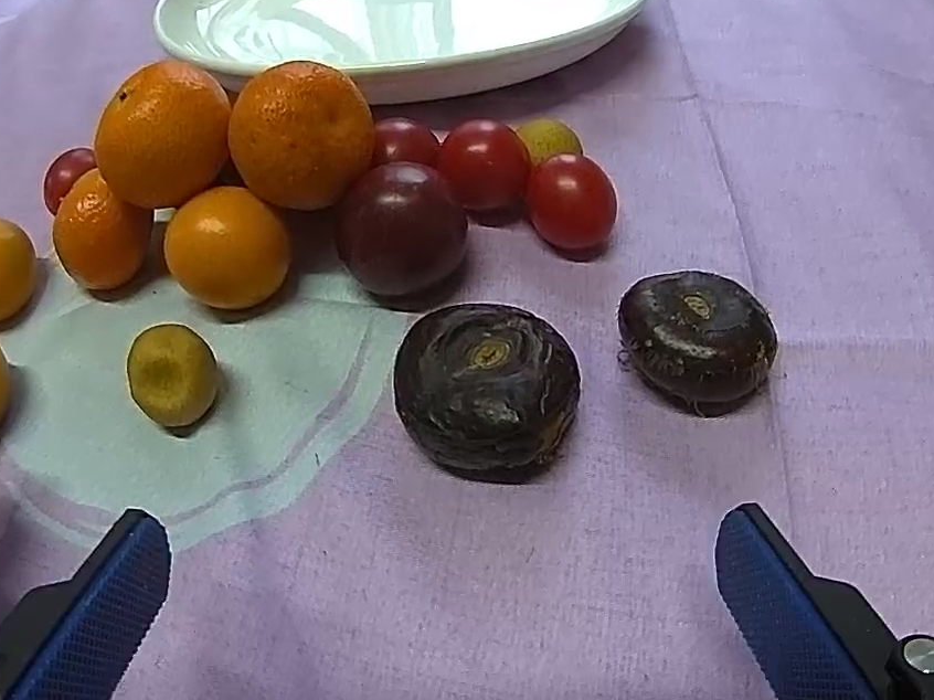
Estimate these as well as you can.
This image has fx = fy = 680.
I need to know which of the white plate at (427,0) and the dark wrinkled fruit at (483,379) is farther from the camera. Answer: white plate
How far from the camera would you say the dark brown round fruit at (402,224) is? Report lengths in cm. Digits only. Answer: 18.1
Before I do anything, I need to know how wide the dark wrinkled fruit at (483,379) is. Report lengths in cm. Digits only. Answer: 4.3
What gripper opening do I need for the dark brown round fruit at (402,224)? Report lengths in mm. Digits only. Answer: 36
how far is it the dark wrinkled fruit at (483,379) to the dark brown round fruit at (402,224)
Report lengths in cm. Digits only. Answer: 5.2
